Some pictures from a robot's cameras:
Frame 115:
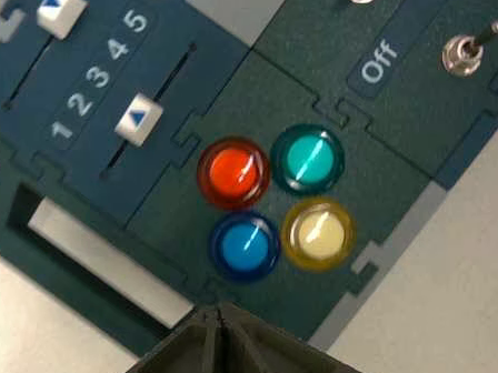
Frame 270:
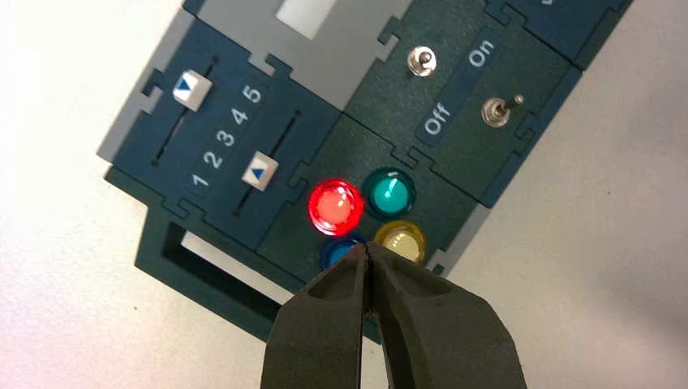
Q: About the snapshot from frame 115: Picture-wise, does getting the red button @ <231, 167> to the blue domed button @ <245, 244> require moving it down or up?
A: Down
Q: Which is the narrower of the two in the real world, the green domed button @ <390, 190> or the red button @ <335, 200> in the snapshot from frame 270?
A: The green domed button
